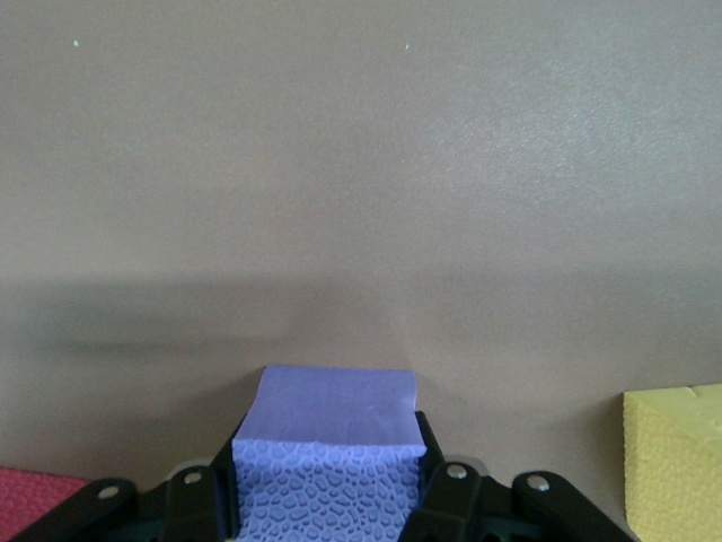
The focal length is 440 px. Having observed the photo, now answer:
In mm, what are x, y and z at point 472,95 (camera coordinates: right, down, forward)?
(41, -68, 167)

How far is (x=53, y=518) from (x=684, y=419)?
193 millimetres

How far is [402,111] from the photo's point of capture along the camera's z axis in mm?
167

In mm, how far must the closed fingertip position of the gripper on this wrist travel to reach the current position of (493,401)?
67

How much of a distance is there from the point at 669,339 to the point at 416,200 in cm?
11.9

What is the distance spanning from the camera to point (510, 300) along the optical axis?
6.91 inches

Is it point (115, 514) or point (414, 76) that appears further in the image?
point (414, 76)

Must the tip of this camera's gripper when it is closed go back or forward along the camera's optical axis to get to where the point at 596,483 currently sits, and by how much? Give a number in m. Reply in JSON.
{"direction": "forward", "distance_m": 0.021}

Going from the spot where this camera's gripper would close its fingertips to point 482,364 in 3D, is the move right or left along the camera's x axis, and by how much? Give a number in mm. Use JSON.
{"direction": "right", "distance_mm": 59}

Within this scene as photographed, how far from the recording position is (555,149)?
169 millimetres

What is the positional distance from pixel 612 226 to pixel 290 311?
13.3 cm

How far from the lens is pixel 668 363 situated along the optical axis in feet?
0.589

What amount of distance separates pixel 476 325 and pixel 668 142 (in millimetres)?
104

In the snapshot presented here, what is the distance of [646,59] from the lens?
16.6 cm

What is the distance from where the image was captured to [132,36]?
0.163 meters

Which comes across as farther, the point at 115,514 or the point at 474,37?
the point at 474,37

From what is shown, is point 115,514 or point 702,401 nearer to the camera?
point 115,514

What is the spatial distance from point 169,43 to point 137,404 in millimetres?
143

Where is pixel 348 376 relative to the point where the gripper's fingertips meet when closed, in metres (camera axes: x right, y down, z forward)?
(0.005, -0.020, 0.006)

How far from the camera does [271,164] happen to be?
0.168 m

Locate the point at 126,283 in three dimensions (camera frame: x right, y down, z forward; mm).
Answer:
(-94, 4, 173)

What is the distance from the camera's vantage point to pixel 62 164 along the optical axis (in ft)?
0.549

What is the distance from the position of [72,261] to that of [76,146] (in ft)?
0.147

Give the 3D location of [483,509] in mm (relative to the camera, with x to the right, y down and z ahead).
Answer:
(28, 56, 103)

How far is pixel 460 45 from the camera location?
164 mm
